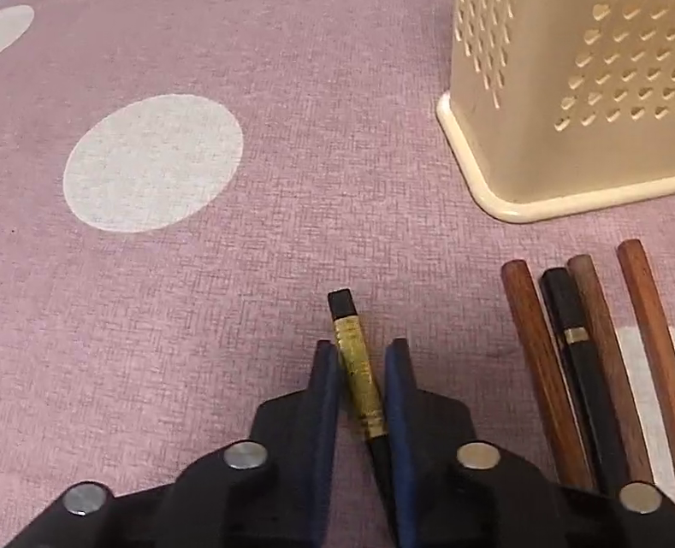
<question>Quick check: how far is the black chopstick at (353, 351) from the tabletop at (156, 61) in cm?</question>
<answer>~16.3 centimeters</answer>
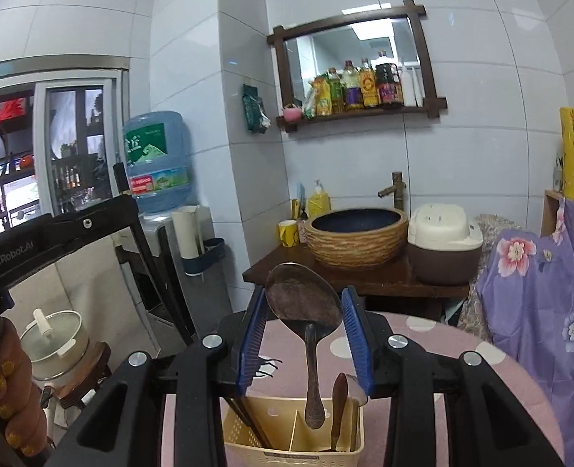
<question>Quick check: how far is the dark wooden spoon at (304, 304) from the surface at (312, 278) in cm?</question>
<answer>~1.4 centimeters</answer>
